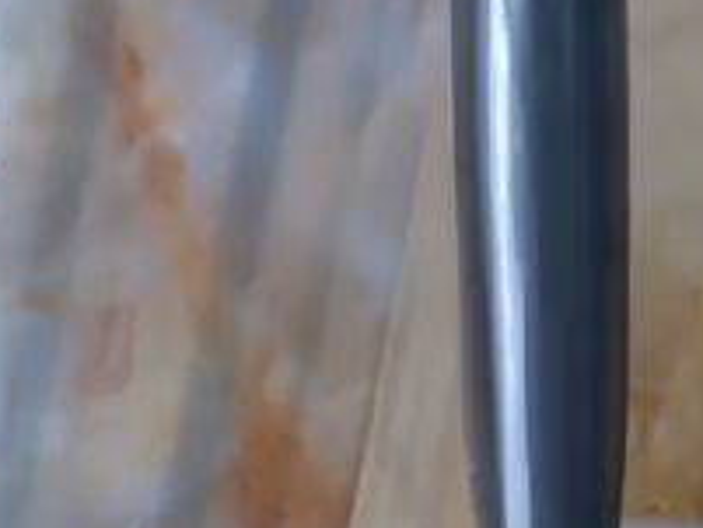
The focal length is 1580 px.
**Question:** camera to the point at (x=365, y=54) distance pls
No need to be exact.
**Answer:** About 34 cm from the camera.

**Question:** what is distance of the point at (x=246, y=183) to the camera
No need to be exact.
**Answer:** I'd say 35 cm.

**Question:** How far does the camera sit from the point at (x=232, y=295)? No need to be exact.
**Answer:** Close to 35 cm.

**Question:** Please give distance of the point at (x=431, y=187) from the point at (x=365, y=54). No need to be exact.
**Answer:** About 3 cm.

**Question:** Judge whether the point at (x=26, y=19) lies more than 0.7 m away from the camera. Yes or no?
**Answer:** No.

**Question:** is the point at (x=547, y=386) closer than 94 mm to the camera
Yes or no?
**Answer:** No.

